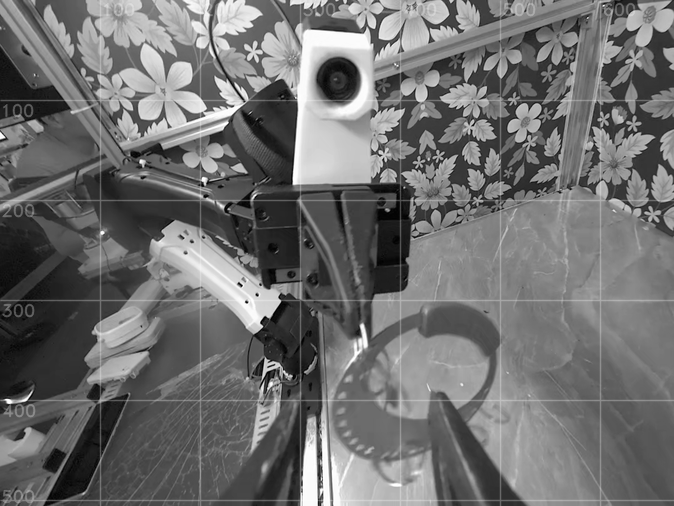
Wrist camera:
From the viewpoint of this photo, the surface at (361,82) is 13.4 cm away.
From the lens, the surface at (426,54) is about 55.0 cm away.
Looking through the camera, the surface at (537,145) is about 69.1 cm away.
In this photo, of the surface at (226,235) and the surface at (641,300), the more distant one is the surface at (641,300).
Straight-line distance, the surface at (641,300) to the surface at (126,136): 101.0 cm.
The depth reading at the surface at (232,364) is 62.0 cm.
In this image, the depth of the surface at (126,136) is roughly 62.8 cm.
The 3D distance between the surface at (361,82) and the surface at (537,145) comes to 78.4 cm.
